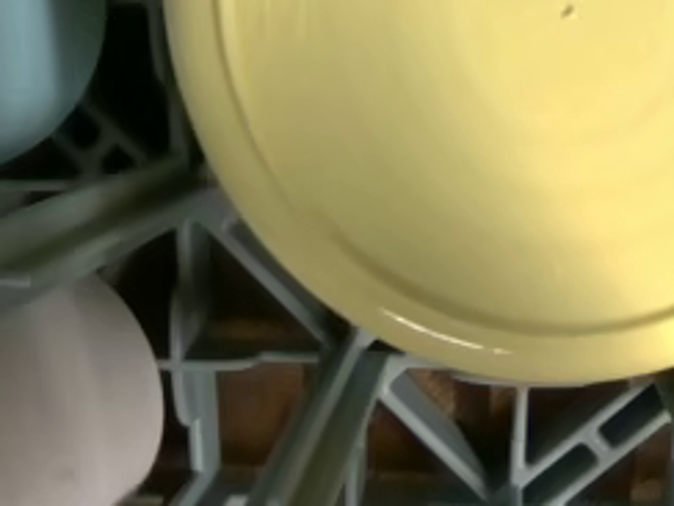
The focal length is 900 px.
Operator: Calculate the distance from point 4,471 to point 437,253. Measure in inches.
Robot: ~3.3 inches
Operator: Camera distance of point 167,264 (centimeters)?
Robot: About 21.3 centimeters.
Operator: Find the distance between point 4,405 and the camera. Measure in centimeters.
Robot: Around 15.9 centimeters.
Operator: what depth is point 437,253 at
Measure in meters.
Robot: Estimated at 0.116 meters.
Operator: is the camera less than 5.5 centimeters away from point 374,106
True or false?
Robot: False
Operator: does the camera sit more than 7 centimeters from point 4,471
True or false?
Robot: True
